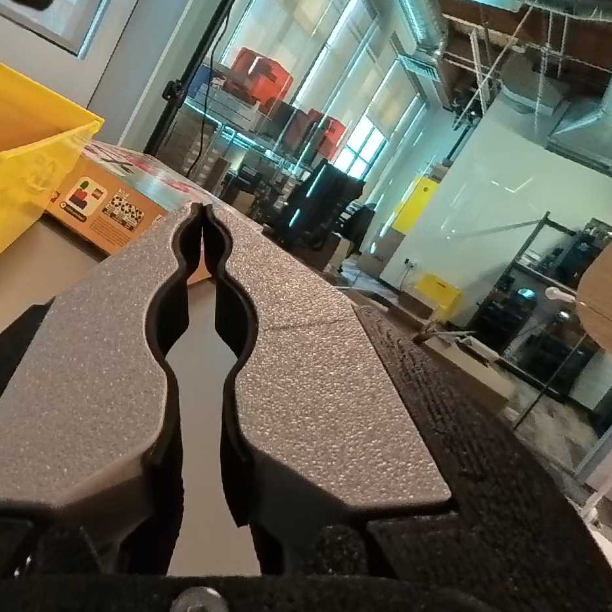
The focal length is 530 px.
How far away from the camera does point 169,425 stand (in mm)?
74

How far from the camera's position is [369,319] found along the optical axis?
9.8cm

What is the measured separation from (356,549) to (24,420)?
0.05 m

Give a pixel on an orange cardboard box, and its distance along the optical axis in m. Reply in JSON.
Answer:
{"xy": [112, 204], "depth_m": 0.427}

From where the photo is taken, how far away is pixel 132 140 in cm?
355.2

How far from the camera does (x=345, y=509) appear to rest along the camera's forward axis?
0.07 m

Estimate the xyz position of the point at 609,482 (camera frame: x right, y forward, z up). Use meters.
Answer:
(0.228, 0.490, -0.134)

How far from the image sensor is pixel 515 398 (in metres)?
3.04

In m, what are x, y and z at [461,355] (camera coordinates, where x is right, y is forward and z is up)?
(0.791, 3.135, -0.245)

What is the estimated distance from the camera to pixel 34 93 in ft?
1.27

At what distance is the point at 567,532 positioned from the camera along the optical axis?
7.1 centimetres

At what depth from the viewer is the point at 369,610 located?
56 mm
